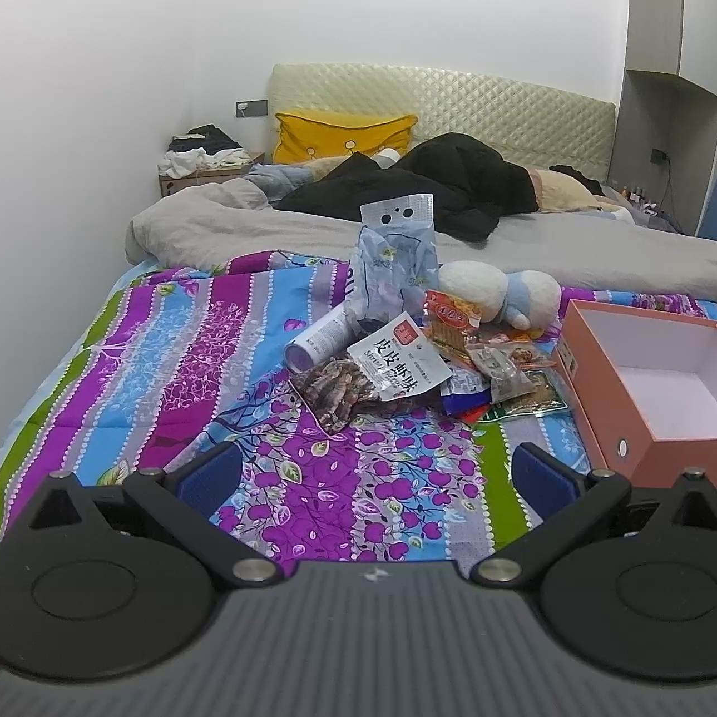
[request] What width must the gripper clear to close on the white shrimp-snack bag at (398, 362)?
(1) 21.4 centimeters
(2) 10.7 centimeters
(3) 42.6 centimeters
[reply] 2
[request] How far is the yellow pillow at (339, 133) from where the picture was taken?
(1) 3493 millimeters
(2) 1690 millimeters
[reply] 2
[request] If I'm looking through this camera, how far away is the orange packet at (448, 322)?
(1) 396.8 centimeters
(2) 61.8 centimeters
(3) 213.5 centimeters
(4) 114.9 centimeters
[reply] 2
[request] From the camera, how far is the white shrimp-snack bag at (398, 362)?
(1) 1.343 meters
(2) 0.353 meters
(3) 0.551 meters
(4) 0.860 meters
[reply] 3
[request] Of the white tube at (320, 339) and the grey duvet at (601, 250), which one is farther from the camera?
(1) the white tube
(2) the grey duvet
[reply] 2
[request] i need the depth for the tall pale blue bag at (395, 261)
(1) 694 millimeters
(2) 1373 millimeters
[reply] 1
